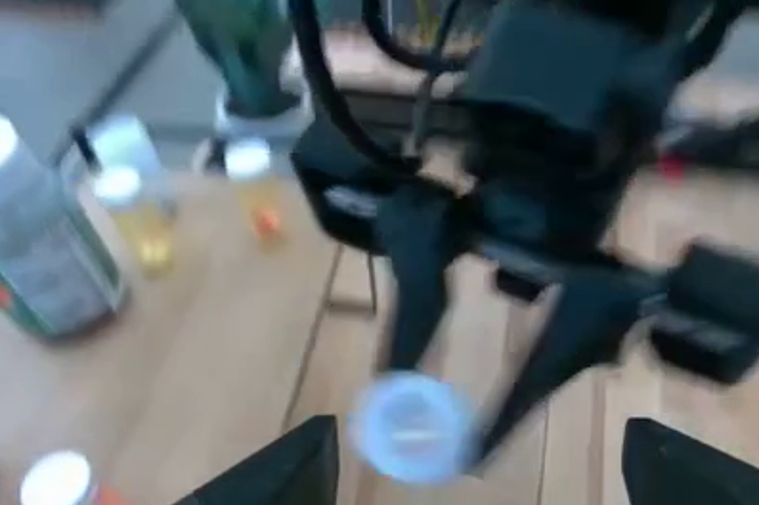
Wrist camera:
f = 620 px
For someone facing the camera, would it be right to tell them the bottle @ [8, 220] is on their left compared to the white cap @ [412, 421]?
Answer:
no
If this photo were printed on thin paper and viewed through the back against a light, would the bottle @ [8, 220] appear to the right or left of the white cap @ [412, 421]?
Answer:
right
